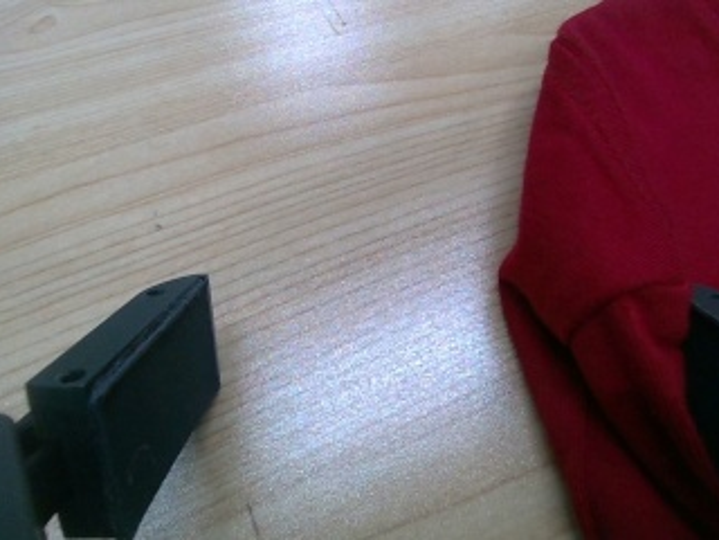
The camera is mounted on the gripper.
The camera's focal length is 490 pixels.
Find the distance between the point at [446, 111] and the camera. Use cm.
13.3 cm
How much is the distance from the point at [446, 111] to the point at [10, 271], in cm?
11.3 cm
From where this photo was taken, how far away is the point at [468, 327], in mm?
103 mm
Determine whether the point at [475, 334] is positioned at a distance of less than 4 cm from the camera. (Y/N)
N
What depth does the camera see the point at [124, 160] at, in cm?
12.8 cm
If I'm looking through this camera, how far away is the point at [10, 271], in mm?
114 mm
